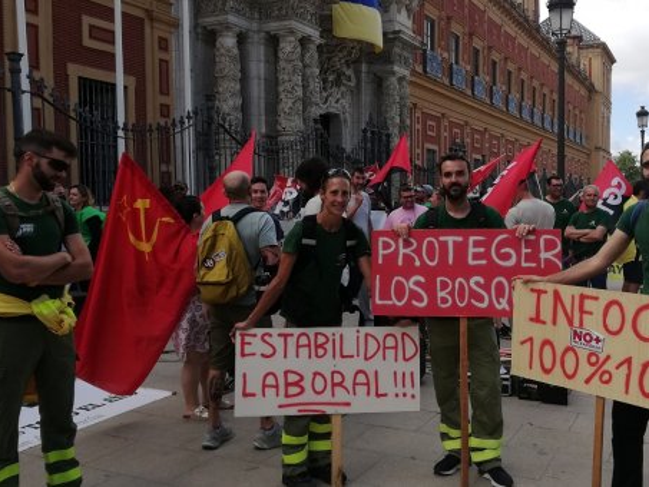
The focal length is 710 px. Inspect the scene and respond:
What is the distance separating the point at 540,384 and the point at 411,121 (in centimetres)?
1941

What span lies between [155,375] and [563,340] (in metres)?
4.26

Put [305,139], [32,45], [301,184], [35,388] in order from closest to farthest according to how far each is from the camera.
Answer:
[35,388] < [301,184] < [32,45] < [305,139]

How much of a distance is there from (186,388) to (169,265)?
0.97m

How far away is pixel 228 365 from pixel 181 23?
1144 centimetres

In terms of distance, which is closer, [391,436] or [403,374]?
[403,374]

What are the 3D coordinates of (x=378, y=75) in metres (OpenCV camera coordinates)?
(1.55, -4.79, 20.00)

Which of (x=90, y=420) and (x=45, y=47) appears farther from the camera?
(x=45, y=47)

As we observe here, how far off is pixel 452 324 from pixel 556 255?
718 millimetres

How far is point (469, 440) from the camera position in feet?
13.1

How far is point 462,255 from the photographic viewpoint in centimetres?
380

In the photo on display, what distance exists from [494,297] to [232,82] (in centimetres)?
1174

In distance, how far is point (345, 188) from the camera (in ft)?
12.8

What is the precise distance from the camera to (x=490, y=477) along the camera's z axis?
3.85 meters

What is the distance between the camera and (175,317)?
487cm

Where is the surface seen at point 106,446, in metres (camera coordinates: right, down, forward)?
(-1.41, 1.32, 4.72)

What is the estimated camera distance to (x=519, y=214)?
6319 millimetres

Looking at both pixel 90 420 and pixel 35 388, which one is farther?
pixel 90 420

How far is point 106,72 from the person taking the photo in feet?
43.4

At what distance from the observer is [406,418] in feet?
16.8

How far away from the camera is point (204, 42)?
1498cm

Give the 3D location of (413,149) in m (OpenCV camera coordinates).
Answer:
(3.02, -3.19, 23.83)

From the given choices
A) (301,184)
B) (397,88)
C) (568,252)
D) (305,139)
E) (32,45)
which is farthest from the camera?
(397,88)
